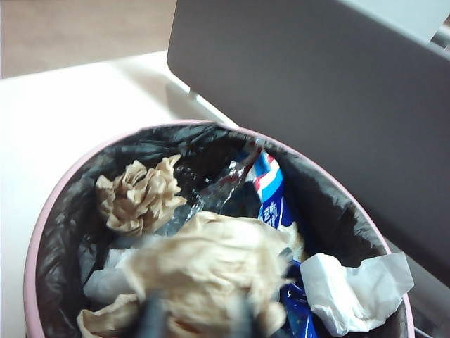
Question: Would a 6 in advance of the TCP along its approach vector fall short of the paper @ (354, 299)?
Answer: no

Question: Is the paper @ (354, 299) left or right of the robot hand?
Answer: For the paper @ (354, 299), it's right.

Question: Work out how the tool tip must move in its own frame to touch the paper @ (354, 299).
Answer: It's 3.6 in to the right, 4.1 in down and 3.0 in forward.

